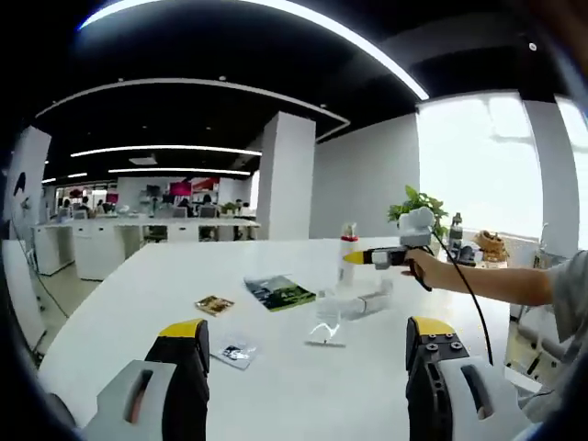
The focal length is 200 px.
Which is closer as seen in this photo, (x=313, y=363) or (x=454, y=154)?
(x=313, y=363)

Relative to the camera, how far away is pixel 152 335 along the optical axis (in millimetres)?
191

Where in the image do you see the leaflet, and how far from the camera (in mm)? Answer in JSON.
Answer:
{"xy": [279, 292], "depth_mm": 424}

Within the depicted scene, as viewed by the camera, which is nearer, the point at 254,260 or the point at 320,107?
the point at 254,260

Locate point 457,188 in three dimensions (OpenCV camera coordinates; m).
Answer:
(1.845, -0.512, 1.753)

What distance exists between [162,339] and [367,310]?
0.35 meters

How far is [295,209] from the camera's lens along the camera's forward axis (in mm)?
3015

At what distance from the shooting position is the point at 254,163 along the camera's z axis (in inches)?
187.57

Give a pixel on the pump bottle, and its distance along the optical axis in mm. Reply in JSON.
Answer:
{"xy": [346, 272], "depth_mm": 502}

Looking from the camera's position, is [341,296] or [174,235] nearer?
[341,296]

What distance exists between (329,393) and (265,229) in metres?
2.88

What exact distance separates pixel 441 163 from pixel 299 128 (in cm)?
226.7

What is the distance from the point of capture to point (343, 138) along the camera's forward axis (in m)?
3.48

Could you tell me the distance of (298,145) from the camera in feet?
9.71

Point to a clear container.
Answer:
(368,301)

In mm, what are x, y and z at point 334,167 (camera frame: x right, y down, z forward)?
(628, -1258, 3663)

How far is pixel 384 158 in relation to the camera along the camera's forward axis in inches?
105.71

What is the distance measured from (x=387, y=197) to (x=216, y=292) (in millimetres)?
2766

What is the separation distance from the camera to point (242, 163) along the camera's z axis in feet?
16.10

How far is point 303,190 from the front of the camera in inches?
120.66
